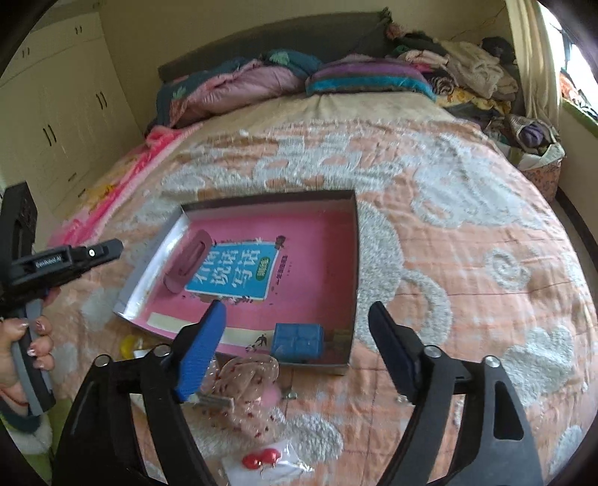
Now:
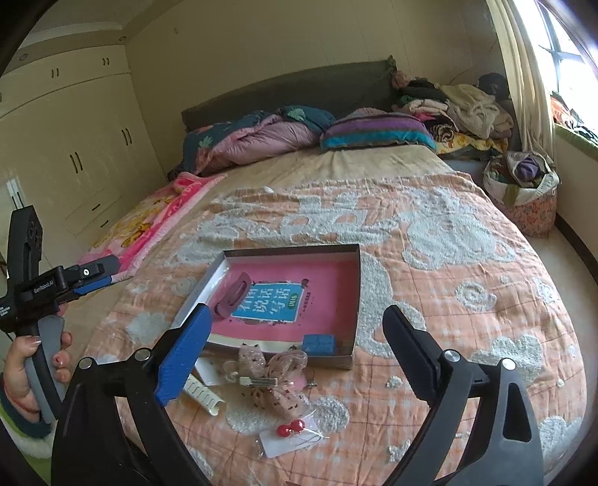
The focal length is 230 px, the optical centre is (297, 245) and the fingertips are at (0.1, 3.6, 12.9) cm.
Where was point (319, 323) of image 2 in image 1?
[300, 302]
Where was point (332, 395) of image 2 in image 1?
[318, 412]
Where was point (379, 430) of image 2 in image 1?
[384, 462]
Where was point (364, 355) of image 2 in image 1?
[365, 354]
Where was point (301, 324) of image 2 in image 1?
[274, 303]
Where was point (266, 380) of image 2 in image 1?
[218, 400]
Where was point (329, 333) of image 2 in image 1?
[313, 321]
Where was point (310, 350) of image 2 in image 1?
[284, 351]
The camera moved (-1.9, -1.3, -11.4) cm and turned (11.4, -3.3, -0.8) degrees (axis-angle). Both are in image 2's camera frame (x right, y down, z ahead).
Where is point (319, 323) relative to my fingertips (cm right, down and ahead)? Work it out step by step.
In image 1: (300, 302)
Lens distortion: too large to triangulate
Depth by eye ≈ 33.2 cm
Right of the camera ≈ 3.4 cm
Down from the camera ≈ 11.8 cm
From the fingertips = (right, down, depth) - fingertips = (3.4, 11.8, 33.2) - (0.1, 3.6, 12.9) = (3.3, 8.2, 20.3) cm
Between the fingers? no
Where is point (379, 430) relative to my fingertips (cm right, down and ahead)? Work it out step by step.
In image 1: (384, 462)
Lens distortion: too large to triangulate
Depth by eye ≈ 18.5 cm
Right of the camera ≈ 9.4 cm
Down from the camera ≈ 21.1 cm
From the fingertips = (right, down, depth) - fingertips = (9.4, 21.1, 18.5) - (0.1, 3.6, 12.9) = (9.3, 17.5, 5.6) cm
Between the fingers? no
